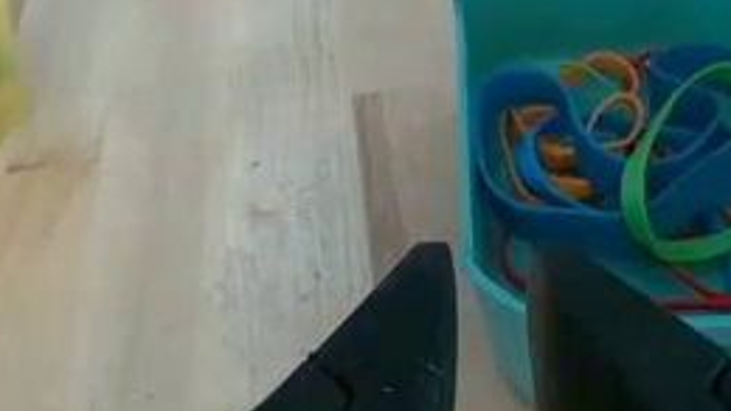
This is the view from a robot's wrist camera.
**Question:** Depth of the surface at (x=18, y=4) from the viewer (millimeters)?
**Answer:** 388 mm

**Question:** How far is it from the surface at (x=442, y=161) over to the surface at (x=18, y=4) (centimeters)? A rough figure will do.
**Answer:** 20 cm

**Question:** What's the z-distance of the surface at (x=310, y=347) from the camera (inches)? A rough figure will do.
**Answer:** 10 in

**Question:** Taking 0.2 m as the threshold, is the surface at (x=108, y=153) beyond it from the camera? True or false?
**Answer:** true

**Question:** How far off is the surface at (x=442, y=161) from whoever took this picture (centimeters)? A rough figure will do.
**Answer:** 30 cm

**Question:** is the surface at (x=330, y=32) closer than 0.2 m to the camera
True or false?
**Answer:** false

